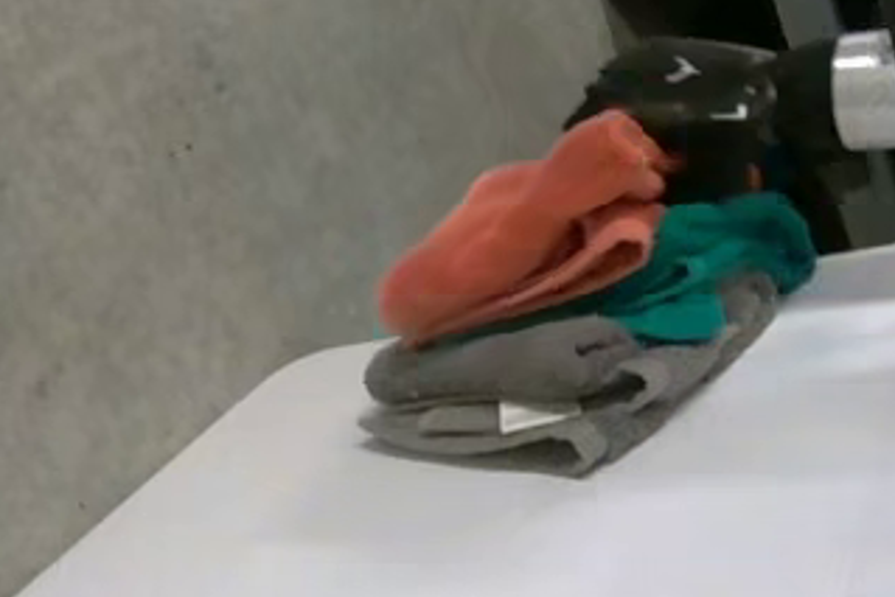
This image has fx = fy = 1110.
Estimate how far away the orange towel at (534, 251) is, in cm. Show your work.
True span ≈ 9.0 cm
Edge pixels: (491, 171), (561, 302)
Span in pixels = √((561 − 491)² + (302 − 171)²) = 149 px
Depth = focal length × true span / span in pixels = 1110 × 9.0 / 149 = 67.0 cm
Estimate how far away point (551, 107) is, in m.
1.527
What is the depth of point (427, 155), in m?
1.252
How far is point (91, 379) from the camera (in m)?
0.816
